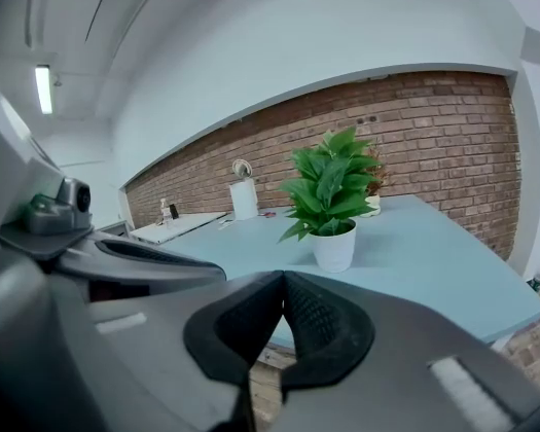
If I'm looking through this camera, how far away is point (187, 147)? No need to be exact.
53 inches.
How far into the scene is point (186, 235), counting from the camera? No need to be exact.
33 inches.
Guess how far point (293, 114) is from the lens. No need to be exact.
32 inches.
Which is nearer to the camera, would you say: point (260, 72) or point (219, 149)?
Point (260, 72).
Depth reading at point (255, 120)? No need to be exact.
37 inches.
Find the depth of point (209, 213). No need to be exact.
55 inches.
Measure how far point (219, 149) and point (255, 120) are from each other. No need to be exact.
16 inches.
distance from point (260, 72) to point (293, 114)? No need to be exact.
13 inches.
